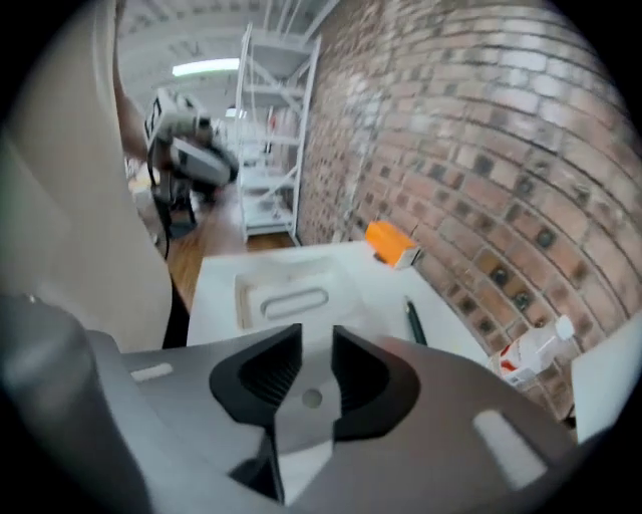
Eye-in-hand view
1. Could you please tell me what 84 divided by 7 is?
12
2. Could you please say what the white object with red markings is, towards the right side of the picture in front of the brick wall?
A bottle
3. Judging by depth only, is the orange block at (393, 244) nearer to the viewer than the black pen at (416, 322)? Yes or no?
No.
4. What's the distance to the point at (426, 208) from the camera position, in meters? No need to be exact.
Around 0.45 m.
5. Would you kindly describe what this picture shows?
A gripper is held over a white table with a pale tray, an orange box and a dark pen on it, beside a brick wall, with a bottle at the right, and a person standing at the left.
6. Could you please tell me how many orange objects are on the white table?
One orange object
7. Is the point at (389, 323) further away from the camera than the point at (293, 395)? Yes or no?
Yes.
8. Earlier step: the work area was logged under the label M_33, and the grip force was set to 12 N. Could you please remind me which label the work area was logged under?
The work area was logged under the label M_33.
